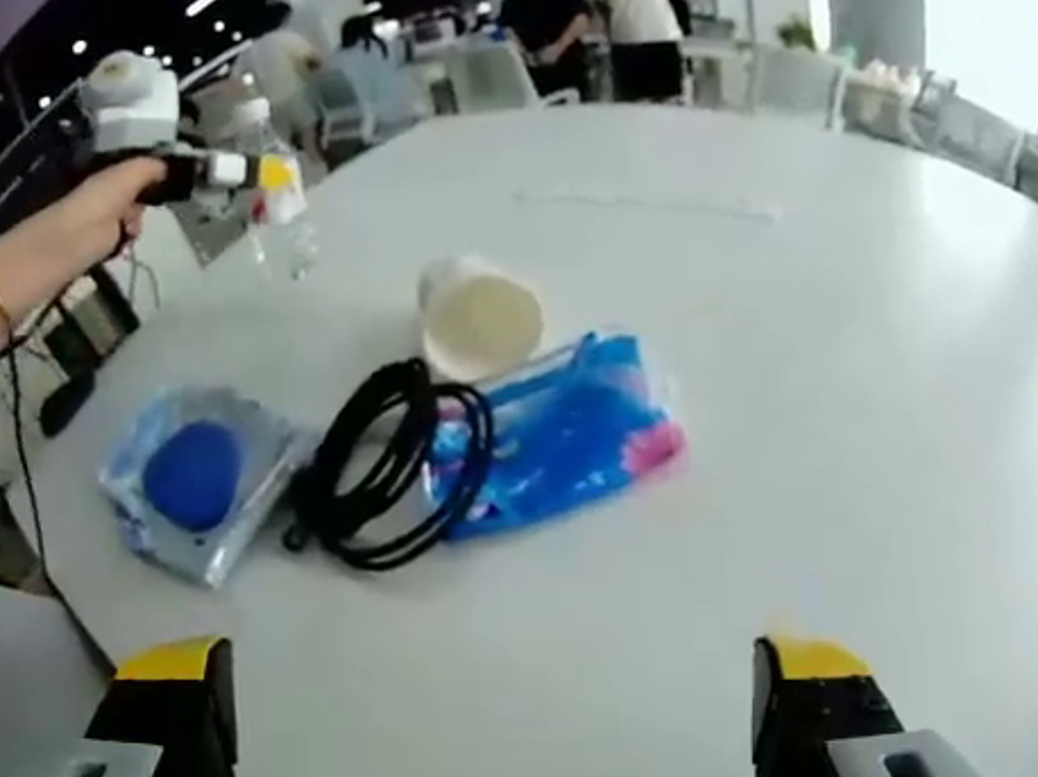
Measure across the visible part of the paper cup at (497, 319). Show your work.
Physical span ≈ 7.2 cm
Opposite edges: (420, 319), (542, 319)
Span in the image = 542 - 420 = 122 px
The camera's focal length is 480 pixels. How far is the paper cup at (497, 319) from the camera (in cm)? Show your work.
Distance from the camera = focal length * physical span / span in the image = 480 * 7.2 / 122 = 28.3 cm
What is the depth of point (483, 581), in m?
0.21
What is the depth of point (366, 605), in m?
0.21
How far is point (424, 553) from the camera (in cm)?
22.0
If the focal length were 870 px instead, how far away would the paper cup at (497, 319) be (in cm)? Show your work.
Distance from the camera = focal length * physical span / span in the image = 870 * 7.2 / 122 = 51.3 cm
